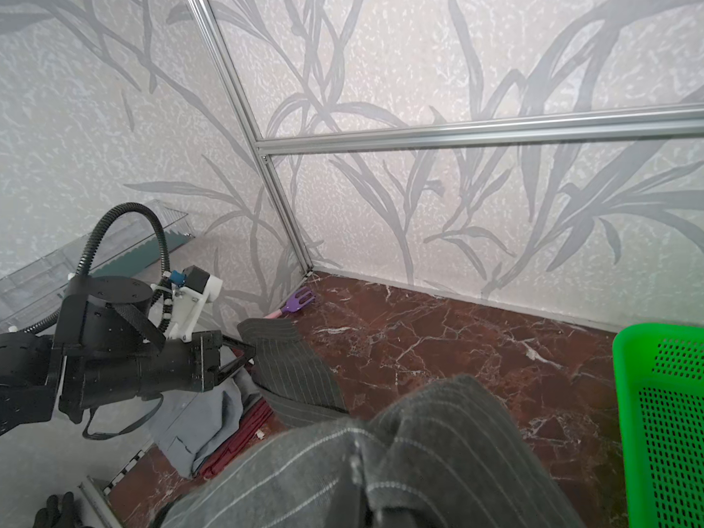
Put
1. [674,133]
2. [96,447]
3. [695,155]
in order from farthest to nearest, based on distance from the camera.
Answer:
[96,447] > [695,155] > [674,133]

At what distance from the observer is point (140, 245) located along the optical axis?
29.45 inches

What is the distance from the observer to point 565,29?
46.2 cm

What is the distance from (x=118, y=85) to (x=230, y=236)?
38.2cm

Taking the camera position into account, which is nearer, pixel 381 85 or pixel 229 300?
pixel 381 85

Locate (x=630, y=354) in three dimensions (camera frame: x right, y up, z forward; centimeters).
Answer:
(45.7, -13.8, 51.8)

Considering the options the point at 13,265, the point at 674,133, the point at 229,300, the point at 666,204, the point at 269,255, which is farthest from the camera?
the point at 269,255

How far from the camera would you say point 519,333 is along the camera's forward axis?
0.689 m

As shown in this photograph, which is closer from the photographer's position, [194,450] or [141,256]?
[194,450]

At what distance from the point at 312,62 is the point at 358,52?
118mm

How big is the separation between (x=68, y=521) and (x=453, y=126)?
99.7 cm

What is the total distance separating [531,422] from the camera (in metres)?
0.548

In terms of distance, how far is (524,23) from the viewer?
0.485 meters

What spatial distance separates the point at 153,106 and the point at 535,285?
0.914 meters

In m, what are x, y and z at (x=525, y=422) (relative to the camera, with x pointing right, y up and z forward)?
(0.299, -0.256, 0.552)

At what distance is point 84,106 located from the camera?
65.0 centimetres

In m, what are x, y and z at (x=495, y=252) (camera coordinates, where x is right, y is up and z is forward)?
(0.324, 0.023, 0.728)

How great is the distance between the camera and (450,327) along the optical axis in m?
0.755

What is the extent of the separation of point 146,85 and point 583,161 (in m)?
0.866

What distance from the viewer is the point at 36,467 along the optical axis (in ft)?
2.168

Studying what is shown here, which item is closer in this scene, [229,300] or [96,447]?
[96,447]

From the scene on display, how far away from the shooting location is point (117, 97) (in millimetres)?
687

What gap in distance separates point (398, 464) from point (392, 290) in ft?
2.756
